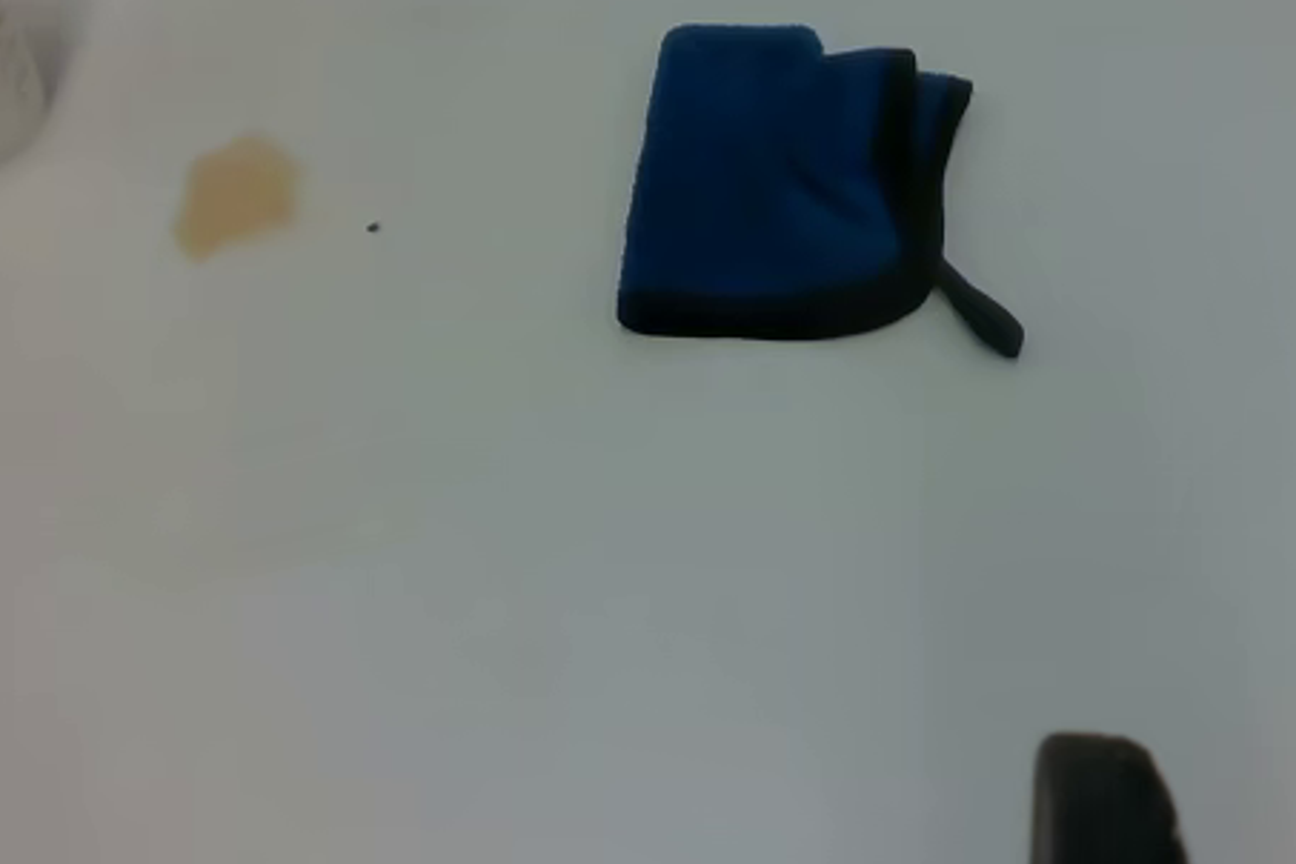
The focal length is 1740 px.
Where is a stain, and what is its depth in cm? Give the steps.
Pixel: (244, 187)
Edge pixels: (176, 224), (296, 164)
Size in the image = sqrt((296 - 176)**2 + (224 - 164)**2) = 134 px
True size ~ 4.5 cm
Distance from the camera = focal length * true size / size in the image = 1740 * 4.5 / 134 = 58.4 cm
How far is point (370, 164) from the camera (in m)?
0.607
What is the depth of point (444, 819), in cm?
47.9
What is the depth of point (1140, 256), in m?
0.570
